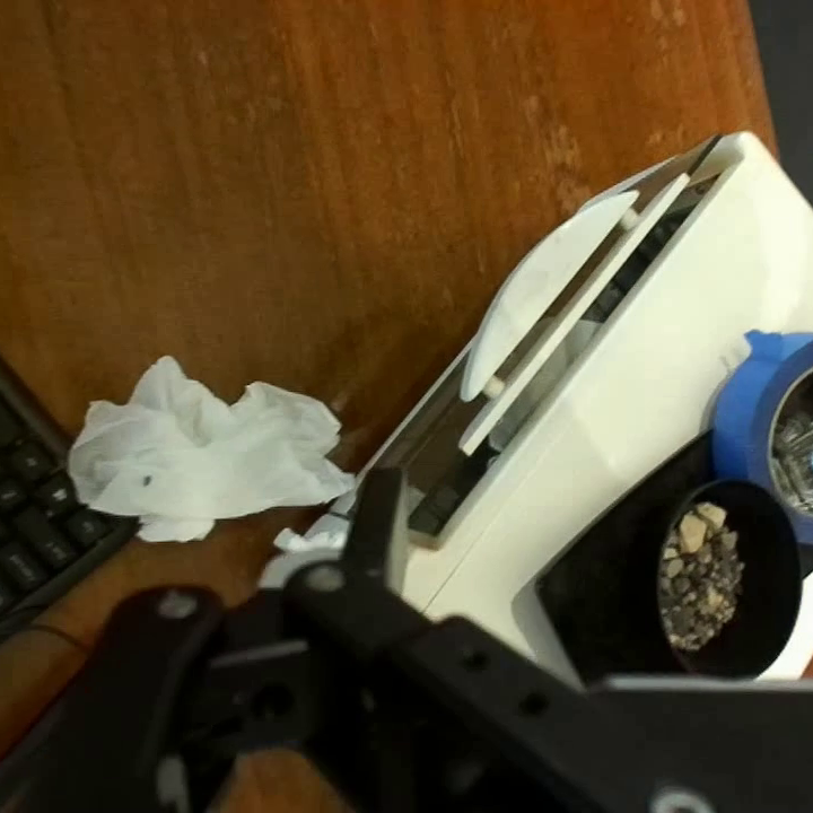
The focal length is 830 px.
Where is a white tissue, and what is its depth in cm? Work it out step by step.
Location: (185, 461)
Edge pixels: (73, 479), (324, 406)
Span in the image = √((324 - 73)² + (479 - 406)²) = 261 px
Real span ≈ 15.2 cm
Depth = focal length × real span / span in the image = 830 × 15.2 / 261 = 48.3 cm
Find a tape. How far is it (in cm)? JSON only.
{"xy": [787, 353], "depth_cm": 39.8}
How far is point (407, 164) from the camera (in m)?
0.582
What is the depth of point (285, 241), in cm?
54.7
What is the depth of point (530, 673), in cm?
8.9
